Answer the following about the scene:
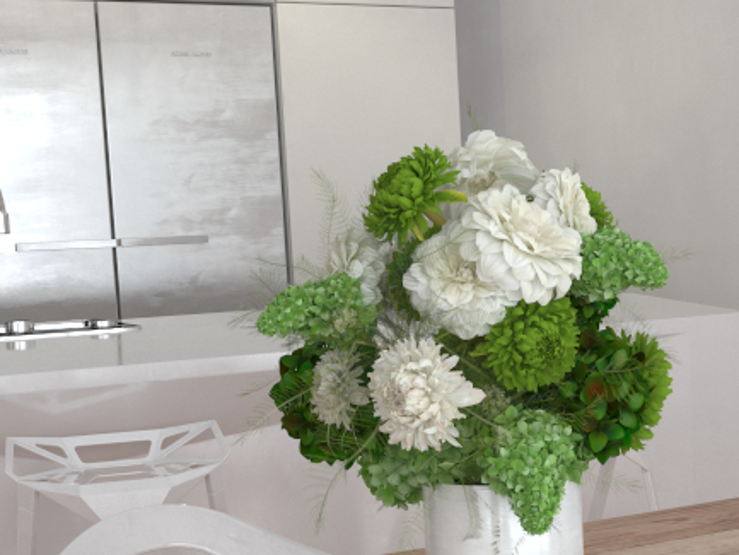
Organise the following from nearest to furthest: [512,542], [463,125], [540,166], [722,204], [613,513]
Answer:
[512,542] → [613,513] → [722,204] → [540,166] → [463,125]

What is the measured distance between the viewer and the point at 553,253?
3.62 feet

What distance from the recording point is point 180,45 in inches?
192

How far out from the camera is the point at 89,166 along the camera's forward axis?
4771 millimetres

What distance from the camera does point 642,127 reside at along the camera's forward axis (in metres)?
4.66

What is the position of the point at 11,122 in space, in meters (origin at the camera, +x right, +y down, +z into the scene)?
(-1.05, -0.45, 4.68)

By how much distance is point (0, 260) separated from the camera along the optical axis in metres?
4.67

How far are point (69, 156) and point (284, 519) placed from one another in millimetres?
2022

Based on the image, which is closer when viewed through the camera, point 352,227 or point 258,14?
point 352,227

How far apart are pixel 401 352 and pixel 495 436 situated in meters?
0.09

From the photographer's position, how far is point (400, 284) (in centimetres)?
117

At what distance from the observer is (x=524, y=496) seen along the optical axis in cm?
112

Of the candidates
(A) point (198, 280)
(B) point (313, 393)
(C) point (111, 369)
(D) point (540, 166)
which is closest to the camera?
(B) point (313, 393)

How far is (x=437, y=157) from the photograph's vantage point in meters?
1.15

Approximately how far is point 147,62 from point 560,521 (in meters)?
3.84

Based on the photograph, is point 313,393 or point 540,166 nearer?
point 313,393

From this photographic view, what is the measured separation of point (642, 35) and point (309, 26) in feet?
3.60

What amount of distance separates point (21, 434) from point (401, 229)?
6.09 ft

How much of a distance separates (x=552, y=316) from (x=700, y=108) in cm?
338

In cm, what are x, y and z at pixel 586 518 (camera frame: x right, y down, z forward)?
(47, 53, 327)

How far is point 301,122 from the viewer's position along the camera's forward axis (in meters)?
5.02

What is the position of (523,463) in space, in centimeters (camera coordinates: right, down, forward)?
(11, 14, 112)

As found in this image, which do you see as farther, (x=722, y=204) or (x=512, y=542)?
(x=722, y=204)
